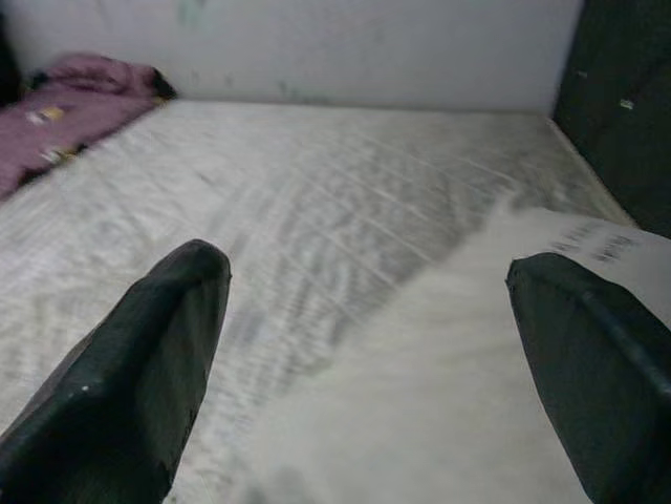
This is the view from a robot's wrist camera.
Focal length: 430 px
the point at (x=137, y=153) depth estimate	112.6 centimetres
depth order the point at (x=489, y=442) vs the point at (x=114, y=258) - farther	the point at (x=114, y=258)
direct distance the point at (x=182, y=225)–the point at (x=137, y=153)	42.0 centimetres
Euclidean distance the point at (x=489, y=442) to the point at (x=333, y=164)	81.9 centimetres
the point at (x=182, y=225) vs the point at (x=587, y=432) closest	the point at (x=587, y=432)
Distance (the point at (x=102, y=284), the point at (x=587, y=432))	76.2 centimetres
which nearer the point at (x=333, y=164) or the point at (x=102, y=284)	the point at (x=102, y=284)
